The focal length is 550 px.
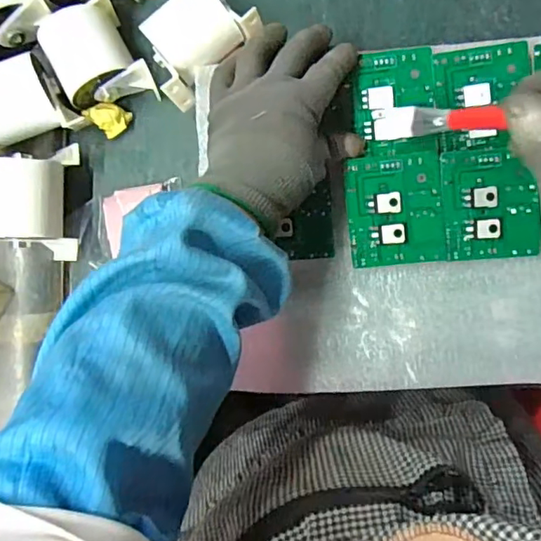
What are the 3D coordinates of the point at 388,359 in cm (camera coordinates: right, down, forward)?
(9.0, 6.7, 41.8)

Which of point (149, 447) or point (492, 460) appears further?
point (492, 460)

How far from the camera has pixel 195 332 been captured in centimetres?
30.6

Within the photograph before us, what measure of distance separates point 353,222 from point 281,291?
0.325ft

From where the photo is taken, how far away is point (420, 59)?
15.93 inches

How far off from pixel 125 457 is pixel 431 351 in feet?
0.79

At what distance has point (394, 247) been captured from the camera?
16.21 inches

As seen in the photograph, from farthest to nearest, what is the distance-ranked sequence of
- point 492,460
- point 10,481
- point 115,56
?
point 115,56
point 492,460
point 10,481

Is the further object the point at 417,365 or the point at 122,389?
the point at 417,365

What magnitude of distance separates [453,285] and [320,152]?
0.490 feet

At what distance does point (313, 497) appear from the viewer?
0.35 meters

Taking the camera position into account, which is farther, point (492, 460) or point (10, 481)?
point (492, 460)

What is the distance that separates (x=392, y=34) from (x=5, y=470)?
16.70 inches

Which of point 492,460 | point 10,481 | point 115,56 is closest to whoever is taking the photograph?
point 10,481

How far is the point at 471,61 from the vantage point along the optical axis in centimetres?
39.9

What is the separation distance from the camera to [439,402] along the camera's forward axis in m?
0.53

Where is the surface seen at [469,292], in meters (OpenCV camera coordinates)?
(0.155, 0.017, 0.419)

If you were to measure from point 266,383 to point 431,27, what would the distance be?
1.093 feet

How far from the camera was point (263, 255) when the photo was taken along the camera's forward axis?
1.057 ft

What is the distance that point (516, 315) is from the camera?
41.6cm

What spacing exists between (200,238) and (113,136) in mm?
223

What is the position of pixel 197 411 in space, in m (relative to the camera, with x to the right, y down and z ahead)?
(-0.038, 0.075, 0.303)

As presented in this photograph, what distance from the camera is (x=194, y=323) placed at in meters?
0.31
